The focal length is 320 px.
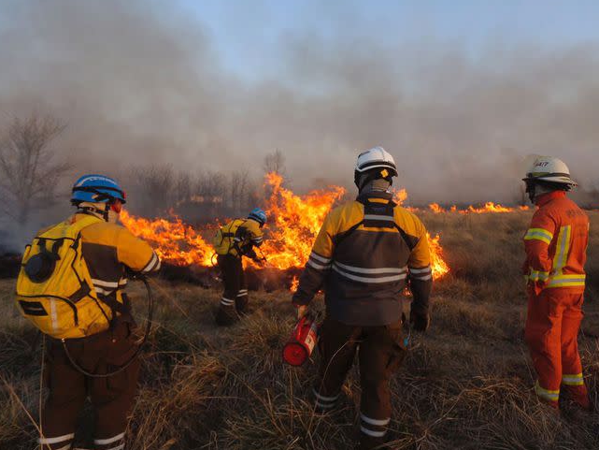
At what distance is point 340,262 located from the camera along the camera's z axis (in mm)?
2818

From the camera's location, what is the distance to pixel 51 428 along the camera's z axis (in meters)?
2.61

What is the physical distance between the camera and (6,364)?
15.4ft

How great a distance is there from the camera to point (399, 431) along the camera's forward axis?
9.21ft

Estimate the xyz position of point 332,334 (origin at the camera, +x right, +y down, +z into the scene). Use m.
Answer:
(0.30, 0.98, 2.85)

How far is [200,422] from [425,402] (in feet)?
7.81

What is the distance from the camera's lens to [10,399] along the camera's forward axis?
3360 mm

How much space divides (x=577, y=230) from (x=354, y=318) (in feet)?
8.69

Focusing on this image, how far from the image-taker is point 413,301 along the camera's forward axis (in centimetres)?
305

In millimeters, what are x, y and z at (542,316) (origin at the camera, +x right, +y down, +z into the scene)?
(2564, 968, 3177)

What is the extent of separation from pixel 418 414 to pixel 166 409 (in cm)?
254

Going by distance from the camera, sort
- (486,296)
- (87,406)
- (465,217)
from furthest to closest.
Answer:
(465,217) > (486,296) > (87,406)

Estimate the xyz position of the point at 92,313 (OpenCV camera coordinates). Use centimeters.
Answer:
(-163, 71, 266)

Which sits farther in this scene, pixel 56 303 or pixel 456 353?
pixel 456 353

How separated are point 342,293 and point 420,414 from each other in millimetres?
1663

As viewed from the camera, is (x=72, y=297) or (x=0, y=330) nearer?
(x=72, y=297)

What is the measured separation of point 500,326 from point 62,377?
23.0ft

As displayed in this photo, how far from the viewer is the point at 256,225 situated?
763 centimetres

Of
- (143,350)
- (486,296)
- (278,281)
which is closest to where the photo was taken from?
(143,350)

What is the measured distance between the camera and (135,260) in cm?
281

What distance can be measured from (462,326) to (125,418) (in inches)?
232

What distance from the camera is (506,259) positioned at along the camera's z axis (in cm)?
1114

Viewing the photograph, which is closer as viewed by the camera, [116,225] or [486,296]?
[116,225]
